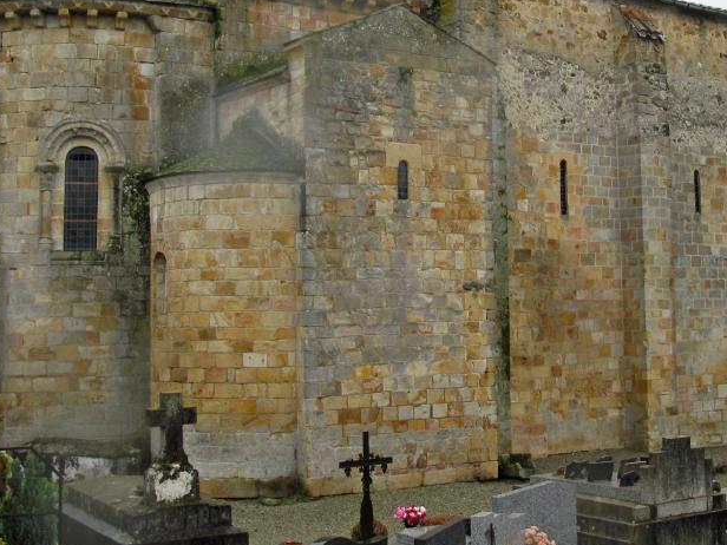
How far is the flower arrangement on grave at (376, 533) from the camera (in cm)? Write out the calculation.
Opposite edges: (351, 531), (387, 528)
Physical size ≈ 34.8 cm
Size in the image = sqrt((387 - 351)^2 + (531 - 528)^2) = 36 px
Focal length ≈ 1090 px
Distance = focal length * physical size / size in the image = 1090 * 34.8 / 36 = 1053.7 cm
